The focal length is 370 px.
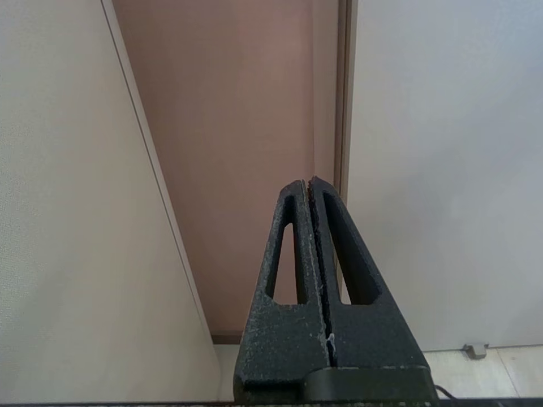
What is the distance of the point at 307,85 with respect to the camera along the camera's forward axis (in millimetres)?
563

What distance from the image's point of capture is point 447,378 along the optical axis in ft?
2.589

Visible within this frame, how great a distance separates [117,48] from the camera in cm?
41.9

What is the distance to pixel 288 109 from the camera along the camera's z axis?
58.6 cm

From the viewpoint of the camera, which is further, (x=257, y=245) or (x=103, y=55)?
(x=257, y=245)

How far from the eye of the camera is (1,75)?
258 millimetres

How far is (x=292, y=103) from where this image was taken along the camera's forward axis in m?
0.581

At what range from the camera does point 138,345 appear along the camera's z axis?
1.384 ft

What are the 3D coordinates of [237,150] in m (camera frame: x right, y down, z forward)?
(-0.058, -0.091, 0.633)

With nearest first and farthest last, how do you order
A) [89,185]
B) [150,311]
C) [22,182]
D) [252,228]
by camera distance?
[22,182]
[89,185]
[150,311]
[252,228]

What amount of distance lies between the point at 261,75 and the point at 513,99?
35.6cm

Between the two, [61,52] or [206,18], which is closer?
[61,52]

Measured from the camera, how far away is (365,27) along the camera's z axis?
0.469 m

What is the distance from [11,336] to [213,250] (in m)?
0.521

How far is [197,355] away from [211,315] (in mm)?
294

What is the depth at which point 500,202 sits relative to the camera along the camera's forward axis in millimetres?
597

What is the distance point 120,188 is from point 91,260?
0.091 meters

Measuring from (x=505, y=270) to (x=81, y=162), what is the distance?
727mm

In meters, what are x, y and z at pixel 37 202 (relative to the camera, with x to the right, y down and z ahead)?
(-0.182, -0.001, 0.284)

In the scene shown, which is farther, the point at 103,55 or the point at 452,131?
the point at 452,131

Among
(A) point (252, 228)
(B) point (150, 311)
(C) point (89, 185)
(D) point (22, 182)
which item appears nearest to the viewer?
(D) point (22, 182)

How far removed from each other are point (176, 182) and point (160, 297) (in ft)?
0.832

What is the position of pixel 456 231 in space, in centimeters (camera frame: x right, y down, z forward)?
(32.2, 4.9, 63.6)
